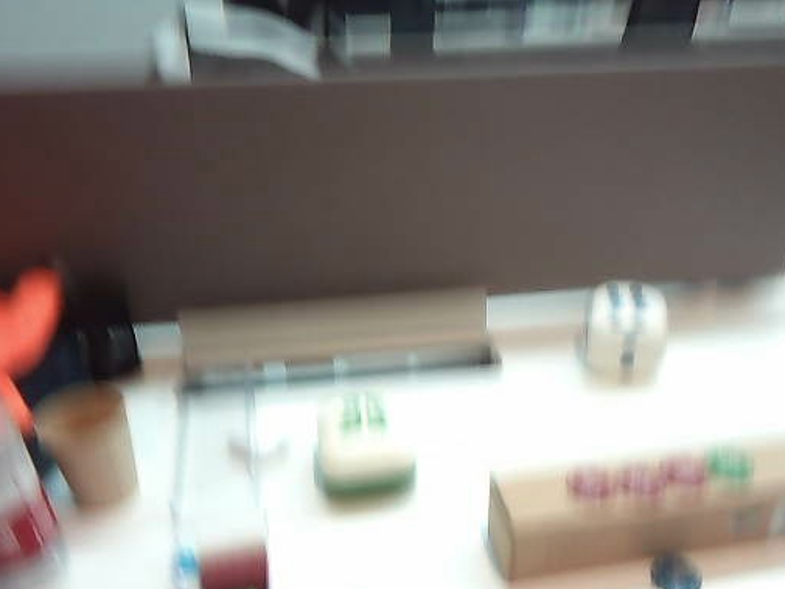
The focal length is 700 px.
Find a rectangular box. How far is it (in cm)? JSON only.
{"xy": [675, 499], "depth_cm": 54.1}
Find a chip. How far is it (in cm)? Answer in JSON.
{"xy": [675, 574], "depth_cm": 55.6}
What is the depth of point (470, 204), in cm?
84.1
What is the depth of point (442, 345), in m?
0.87
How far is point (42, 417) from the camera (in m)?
0.60
